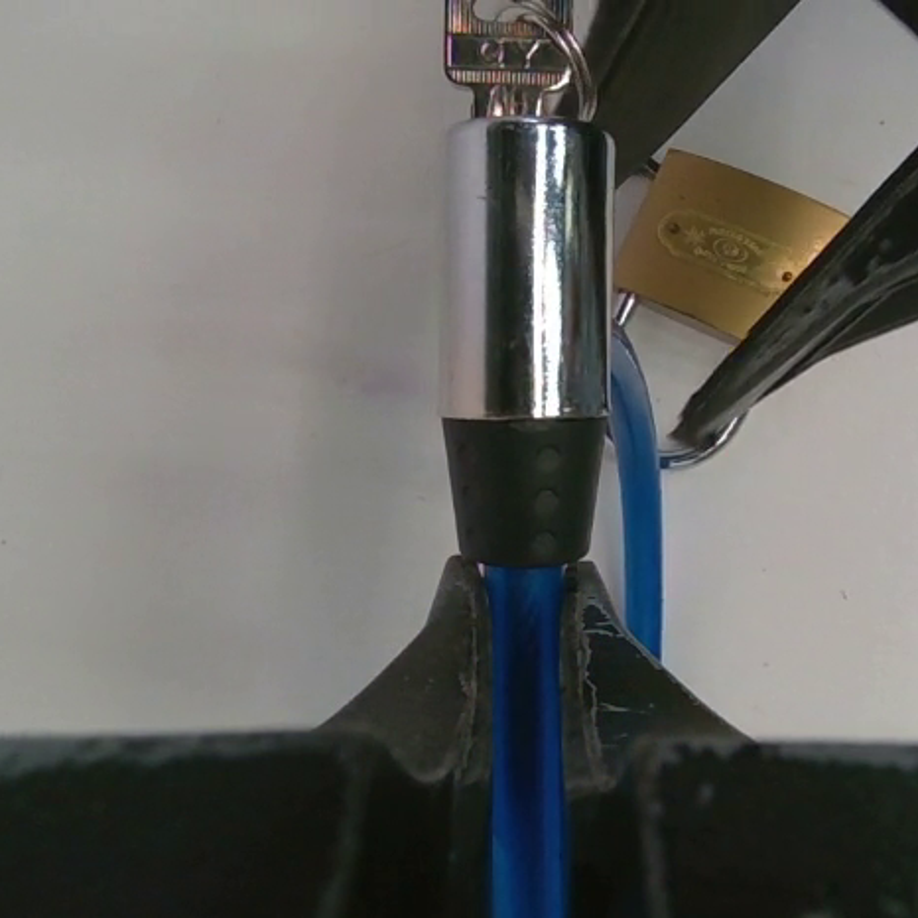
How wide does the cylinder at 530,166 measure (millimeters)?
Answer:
21
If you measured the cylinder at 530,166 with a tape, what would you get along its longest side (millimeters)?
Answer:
38
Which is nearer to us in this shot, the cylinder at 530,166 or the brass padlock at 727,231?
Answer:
cylinder
